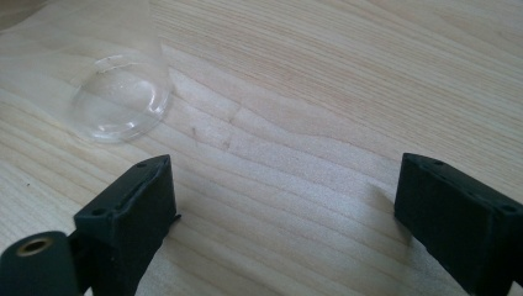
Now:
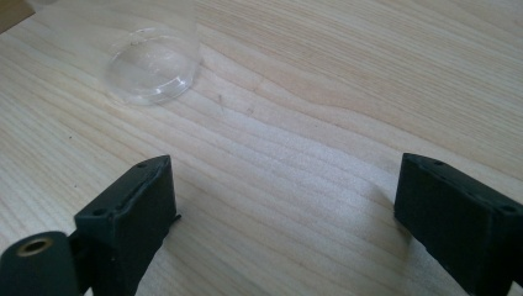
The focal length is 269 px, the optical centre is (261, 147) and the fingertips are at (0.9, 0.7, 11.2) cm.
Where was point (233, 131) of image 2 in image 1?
[209, 169]
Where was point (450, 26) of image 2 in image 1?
[434, 40]
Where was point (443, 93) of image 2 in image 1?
[429, 114]
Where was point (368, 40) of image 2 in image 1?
[349, 58]
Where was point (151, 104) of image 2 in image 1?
[119, 141]
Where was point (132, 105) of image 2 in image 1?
[98, 143]
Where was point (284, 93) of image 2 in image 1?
[262, 122]
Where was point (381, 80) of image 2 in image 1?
[365, 103]
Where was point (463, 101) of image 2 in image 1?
[450, 123]
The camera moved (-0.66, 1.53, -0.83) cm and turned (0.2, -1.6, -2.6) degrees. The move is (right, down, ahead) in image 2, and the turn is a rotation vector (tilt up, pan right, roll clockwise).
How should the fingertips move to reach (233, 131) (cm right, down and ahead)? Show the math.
In image 1: (209, 169)
Lens distortion: small
Corrected for the turn = (209, 169) rotated by (-0.2, 1.6, 2.6) degrees = (216, 168)
Shift in y = 168 − 131 = 37 px
Pixels from centre = 168 − 147 = 21 px
Depth = (focal length × move down − pixels from centre × move ahead) / shift = (269 × 1.53 − 21 × (-0.83)) / 37 = (411.57 − (-17.43)) / 37 = 429 / 37 = 11.6 cm
Right of the camera = (x − centre x) × depth / focal length = (233 − 261) × 11.6 / 269 = -1.2 cm
Down from the camera = (y − centre y) × depth / focal length = (131 − 147) × 11.6 / 269 = -0.7 cm
Offset = (right, down, depth) − fingertips = (-1.2, -0.7, 11.6) − (0.9, 0.7, 11.2) = (-2.1, -1.4, 0.4) cm
Between the fingers? maybe
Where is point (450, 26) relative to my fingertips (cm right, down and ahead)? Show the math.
In image 1: (434, 40)
Lens distortion: small
Corrected for the turn = (434, 40) rotated by (-0.2, 1.6, 2.6) degrees = (449, 47)
Shift in y = 47 − 26 = 21 px
Pixels from centre = 47 − 147 = -100 px
Depth = (focal length × move down − pixels from centre × move ahead) / shift = (269 × 1.53 − (-100) × (-0.83)) / 21 = (411.57 − 83) / 21 = 328.57 / 21 = 15.6 cm
Right of the camera ≈ 11.1 cm
Down from the camera ≈ -7.2 cm
Offset = (right, down, depth) − fingertips = (11.1, -7.2, 15.6) − (0.9, 0.7, 11.2) = (10.2, -7.9, 4.4) cm
Between the fingers? no
